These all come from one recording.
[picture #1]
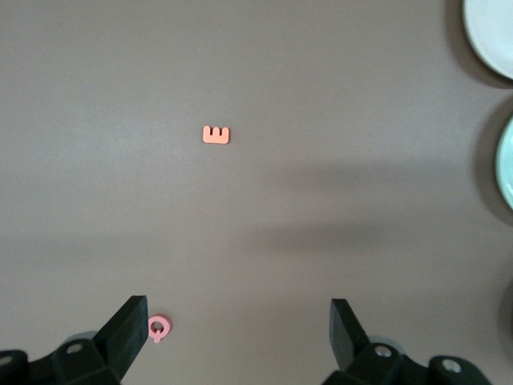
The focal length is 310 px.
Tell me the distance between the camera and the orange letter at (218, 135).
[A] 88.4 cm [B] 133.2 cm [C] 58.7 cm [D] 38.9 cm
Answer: D
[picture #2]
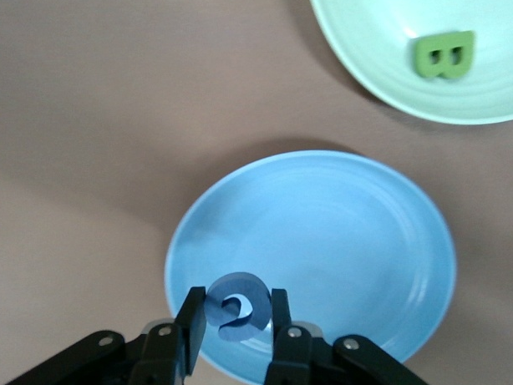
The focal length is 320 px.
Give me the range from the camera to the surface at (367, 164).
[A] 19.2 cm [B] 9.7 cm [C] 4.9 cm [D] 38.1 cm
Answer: A
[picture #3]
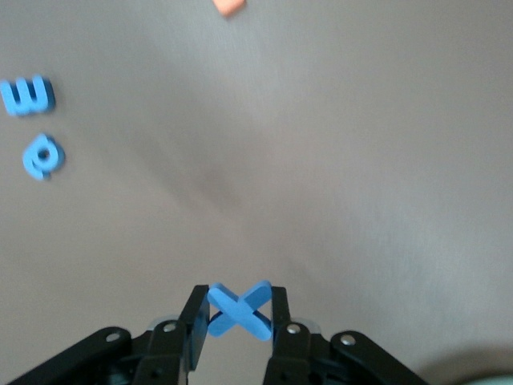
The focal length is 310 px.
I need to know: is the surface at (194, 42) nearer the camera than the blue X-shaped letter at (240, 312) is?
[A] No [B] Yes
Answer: A
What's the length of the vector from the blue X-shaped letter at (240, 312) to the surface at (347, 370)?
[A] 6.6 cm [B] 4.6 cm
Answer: A
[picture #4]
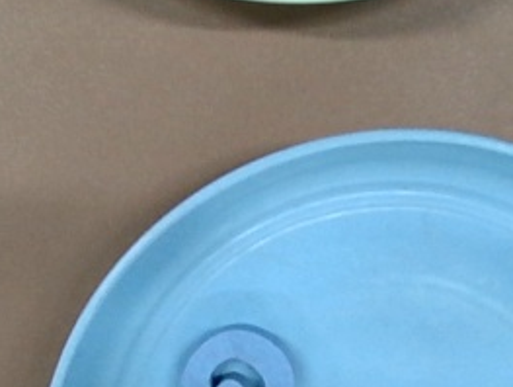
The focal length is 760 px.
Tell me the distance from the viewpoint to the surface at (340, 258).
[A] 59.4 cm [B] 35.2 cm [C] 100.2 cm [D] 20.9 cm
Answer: D
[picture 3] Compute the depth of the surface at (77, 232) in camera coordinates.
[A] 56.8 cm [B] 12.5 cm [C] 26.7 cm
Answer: C
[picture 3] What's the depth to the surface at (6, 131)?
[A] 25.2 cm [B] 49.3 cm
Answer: A
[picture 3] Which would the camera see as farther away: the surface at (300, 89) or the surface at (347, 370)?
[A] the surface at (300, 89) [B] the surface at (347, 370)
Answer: A
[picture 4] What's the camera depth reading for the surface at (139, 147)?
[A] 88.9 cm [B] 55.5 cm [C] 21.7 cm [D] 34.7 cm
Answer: C
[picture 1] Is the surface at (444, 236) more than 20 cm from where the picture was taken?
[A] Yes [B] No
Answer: A
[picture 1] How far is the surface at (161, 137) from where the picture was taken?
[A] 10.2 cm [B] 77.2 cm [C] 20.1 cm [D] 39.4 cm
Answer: D
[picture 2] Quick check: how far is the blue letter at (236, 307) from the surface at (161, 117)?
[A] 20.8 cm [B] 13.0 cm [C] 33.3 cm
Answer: B
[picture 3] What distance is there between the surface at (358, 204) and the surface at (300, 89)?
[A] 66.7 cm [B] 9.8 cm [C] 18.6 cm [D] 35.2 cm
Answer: B
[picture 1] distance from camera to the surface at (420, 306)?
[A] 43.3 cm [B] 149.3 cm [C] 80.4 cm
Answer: A
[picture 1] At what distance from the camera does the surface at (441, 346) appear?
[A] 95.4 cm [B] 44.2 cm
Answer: B
